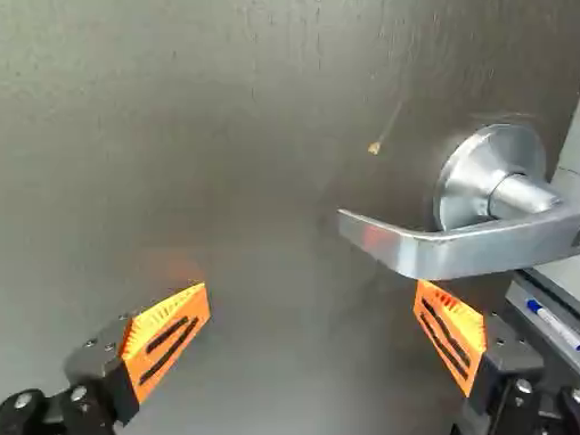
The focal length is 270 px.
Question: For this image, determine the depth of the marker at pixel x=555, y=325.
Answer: 47.2 cm

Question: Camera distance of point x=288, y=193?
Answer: 21.4 cm

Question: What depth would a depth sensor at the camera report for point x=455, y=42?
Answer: 19.2 cm

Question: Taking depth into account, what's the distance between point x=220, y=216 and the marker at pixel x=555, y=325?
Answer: 64.6 cm

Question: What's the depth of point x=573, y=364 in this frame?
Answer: 41.8 cm

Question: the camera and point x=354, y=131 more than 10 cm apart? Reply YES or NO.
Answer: YES

